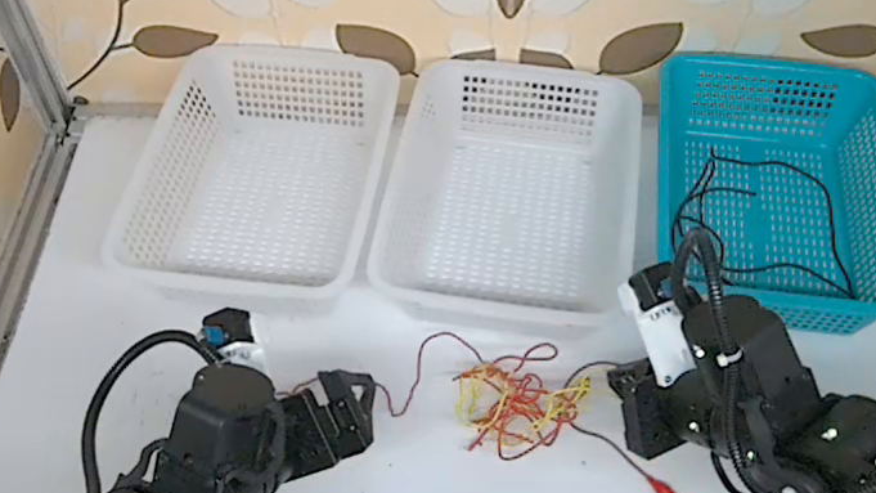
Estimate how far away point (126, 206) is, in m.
1.009
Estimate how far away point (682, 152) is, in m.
1.183
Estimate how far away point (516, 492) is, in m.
0.896
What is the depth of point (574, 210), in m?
1.118
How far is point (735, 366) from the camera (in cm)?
63.1
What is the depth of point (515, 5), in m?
1.138
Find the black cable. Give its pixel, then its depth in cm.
(688, 210), 111.2 cm
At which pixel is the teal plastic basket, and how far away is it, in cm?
(811, 161), 116.6 cm
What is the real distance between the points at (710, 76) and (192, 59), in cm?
62.8
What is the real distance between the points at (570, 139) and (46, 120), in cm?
68.4
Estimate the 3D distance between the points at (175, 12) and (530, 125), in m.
0.449
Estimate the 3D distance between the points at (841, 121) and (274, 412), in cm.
80.5
